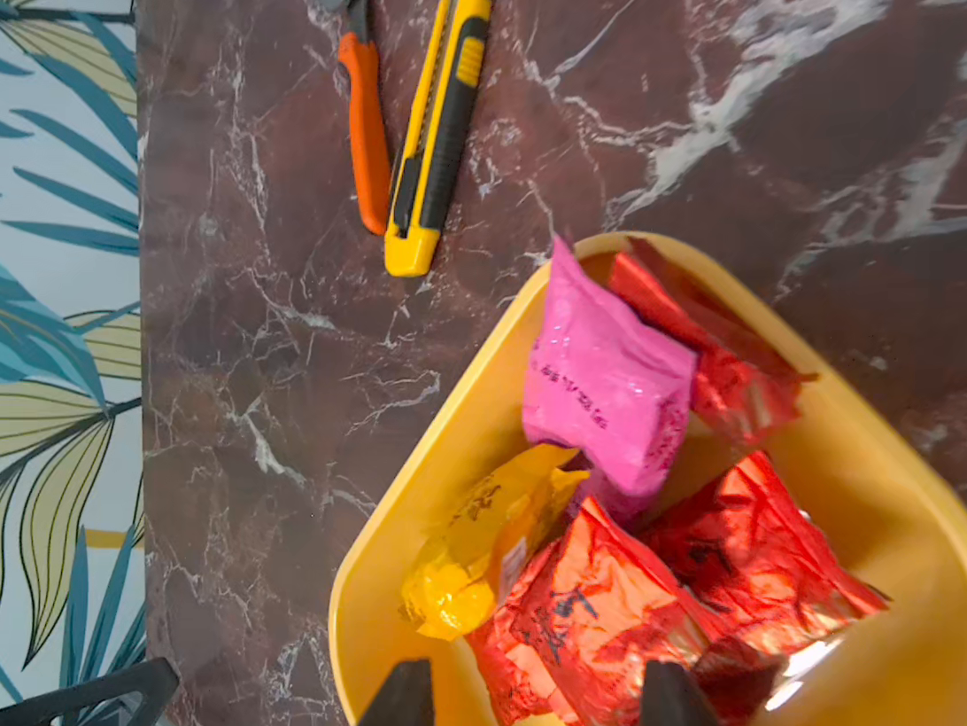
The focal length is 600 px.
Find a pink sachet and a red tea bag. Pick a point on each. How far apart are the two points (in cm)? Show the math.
Pink sachet: at (609, 378), depth: about 17.2 cm
Red tea bag: at (751, 382), depth: about 14.2 cm
Offset across the image: about 3.0 cm
Depth offset = 17.2 - 14.2 = 3.0 cm
Straight-line distance = sqrt(offset across the image^2 + depth offset^2) = sqrt(3.0^2 + 3.0^2) = 4.2 cm
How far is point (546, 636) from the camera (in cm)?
21.1
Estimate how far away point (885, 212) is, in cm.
19.4
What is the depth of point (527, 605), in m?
0.219
